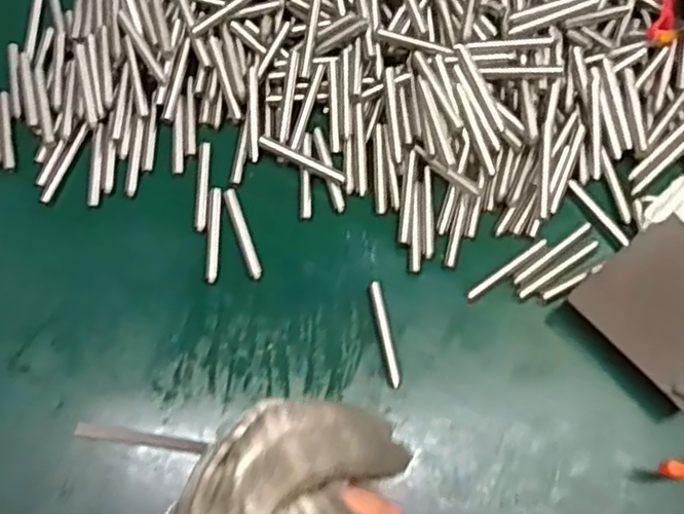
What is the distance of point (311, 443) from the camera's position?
247 mm

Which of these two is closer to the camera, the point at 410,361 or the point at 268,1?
the point at 410,361

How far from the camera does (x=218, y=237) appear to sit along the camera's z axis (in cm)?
39.7

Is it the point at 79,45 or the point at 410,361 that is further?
the point at 79,45

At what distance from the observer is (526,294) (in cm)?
38.7

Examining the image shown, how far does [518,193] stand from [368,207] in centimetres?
8.9

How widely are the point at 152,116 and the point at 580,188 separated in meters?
0.27

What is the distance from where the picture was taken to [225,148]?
1.374ft

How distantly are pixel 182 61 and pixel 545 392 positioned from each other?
296 mm

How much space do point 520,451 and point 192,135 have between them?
10.45 inches

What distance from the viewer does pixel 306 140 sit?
41.8 centimetres

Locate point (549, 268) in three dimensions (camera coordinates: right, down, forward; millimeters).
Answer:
(118, 5, 392)

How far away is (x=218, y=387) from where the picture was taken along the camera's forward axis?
14.50 inches

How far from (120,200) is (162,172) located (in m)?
0.03

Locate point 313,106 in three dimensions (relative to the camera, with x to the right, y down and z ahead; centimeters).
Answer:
(-1.9, -9.6, 42.1)

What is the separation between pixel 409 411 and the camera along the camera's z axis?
0.37 metres

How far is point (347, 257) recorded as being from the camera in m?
0.39

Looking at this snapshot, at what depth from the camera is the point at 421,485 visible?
1.161ft

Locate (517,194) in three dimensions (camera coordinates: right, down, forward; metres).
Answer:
(0.103, -0.038, 0.404)

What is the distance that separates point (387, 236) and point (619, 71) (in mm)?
181
